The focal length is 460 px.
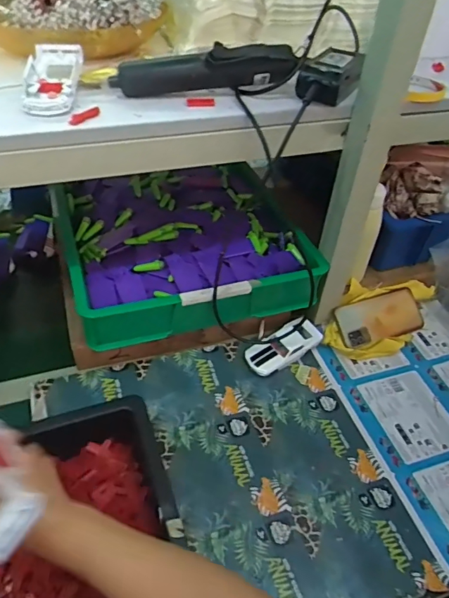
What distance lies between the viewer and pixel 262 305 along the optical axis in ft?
2.299

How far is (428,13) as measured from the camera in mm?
470

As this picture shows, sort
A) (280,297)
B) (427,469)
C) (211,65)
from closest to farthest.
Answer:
(211,65) < (427,469) < (280,297)

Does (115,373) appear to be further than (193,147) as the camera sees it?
Yes

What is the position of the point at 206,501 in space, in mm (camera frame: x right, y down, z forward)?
(-22, 249, 569)

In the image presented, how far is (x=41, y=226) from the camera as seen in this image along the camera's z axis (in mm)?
931

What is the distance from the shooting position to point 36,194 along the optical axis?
986mm

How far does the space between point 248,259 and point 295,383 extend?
0.669 ft

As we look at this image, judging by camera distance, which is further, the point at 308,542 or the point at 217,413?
the point at 217,413

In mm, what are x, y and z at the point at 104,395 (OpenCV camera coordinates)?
(-171, 137, 659)

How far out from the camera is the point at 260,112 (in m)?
0.551

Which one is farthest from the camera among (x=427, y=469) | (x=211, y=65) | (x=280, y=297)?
(x=280, y=297)

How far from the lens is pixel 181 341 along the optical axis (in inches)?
28.96

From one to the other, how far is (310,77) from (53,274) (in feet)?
2.107

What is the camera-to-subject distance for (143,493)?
0.497 metres

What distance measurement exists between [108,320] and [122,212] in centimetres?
23.6

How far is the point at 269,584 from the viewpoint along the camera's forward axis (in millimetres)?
500

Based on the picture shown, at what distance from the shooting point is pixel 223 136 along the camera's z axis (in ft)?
1.817

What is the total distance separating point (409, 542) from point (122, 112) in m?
0.581

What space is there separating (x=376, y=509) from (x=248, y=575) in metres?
0.175

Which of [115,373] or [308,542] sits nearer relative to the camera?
[308,542]

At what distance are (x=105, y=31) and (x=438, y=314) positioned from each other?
0.666 metres

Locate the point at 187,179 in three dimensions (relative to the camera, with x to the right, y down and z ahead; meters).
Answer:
(-0.070, -0.228, 0.881)
